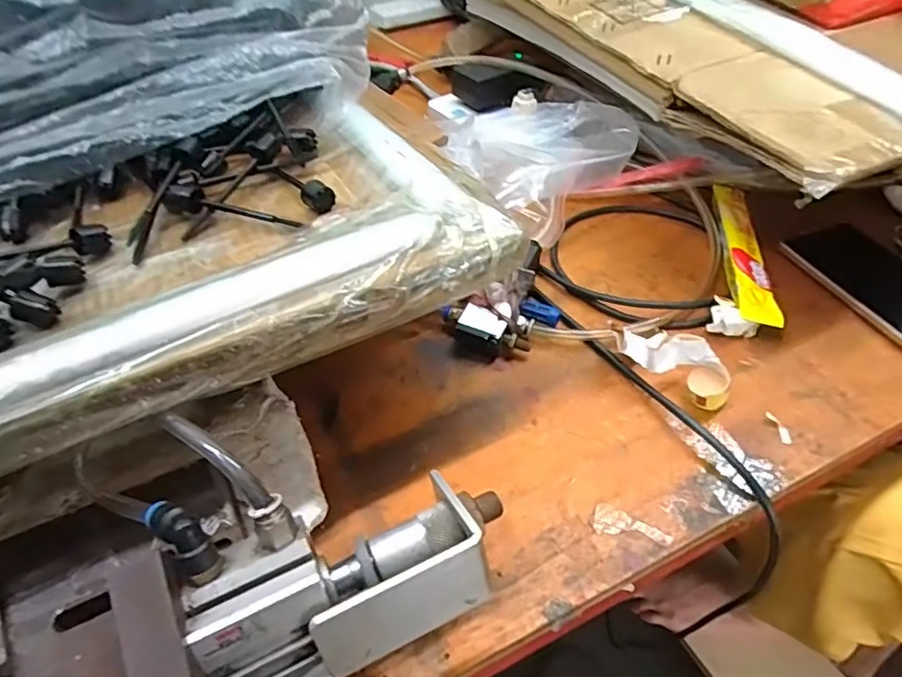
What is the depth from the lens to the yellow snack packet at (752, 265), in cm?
48.5
